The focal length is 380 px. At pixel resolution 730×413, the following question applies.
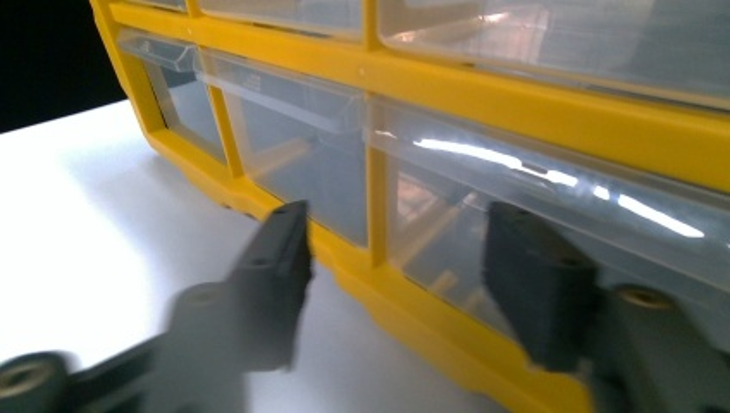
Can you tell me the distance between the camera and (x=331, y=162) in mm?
171

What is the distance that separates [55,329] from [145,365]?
166mm

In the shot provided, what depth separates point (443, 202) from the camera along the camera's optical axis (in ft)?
0.432

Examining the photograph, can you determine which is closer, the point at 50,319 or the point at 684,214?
the point at 684,214

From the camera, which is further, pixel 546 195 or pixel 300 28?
pixel 300 28

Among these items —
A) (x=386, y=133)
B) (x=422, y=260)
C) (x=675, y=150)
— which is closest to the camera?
(x=675, y=150)

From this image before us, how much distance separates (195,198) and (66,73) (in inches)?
16.31

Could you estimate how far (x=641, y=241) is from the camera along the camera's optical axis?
84 millimetres

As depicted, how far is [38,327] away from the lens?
0.594ft

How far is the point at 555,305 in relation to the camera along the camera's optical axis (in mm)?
71

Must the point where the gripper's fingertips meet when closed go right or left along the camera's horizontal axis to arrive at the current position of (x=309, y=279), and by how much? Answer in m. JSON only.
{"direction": "left", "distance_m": 0.023}

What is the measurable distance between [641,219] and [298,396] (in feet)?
0.432

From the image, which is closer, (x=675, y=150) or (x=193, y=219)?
(x=675, y=150)

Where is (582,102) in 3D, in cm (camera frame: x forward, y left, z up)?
(7.9, -4.6, 2.2)

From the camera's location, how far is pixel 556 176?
0.093 m

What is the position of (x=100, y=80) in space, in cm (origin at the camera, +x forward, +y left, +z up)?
(54.0, 38.4, 18.3)

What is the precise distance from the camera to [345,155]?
16.0 centimetres

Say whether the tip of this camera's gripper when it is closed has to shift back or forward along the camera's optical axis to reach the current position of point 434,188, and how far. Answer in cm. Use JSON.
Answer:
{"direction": "forward", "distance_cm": 1.9}

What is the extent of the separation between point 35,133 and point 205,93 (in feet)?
0.909

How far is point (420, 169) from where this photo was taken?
5.16 inches

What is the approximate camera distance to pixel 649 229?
0.082 meters

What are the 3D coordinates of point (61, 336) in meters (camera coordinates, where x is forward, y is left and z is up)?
(0.176, 0.144, -0.062)

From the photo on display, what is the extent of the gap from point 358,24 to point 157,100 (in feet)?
0.789

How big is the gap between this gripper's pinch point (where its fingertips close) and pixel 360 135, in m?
0.042

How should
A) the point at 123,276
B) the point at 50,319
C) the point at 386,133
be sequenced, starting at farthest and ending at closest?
the point at 123,276 → the point at 50,319 → the point at 386,133

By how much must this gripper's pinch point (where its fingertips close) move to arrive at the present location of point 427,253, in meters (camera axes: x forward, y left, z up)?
(0.036, -0.016, -0.012)

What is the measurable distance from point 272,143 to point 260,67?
48 millimetres
